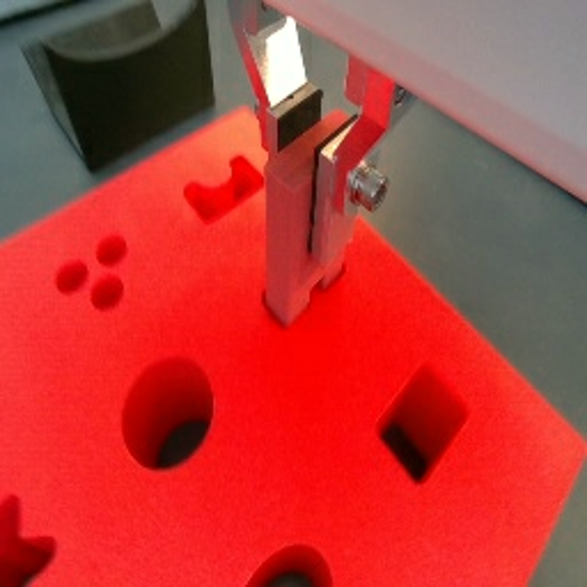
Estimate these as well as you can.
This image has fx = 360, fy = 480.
Of the point at (418, 349) and the point at (163, 198), the one in front from the camera's view is the point at (418, 349).
The point at (111, 351) and the big red block at (138, 267) are four centimetres apart.
Of the two, the big red block at (138, 267) and the point at (537, 235), the farther is the point at (537, 235).
From the lens, the point at (143, 317) is about sixteen centimetres away.
The estimated depth of the point at (539, 312) from the camera is twenty-three centimetres.
The point at (418, 349) and the point at (228, 429) are nine centimetres apart.
The point at (111, 351) is at a depth of fifteen centimetres.
The point at (228, 429) sits fourteen centimetres from the camera.
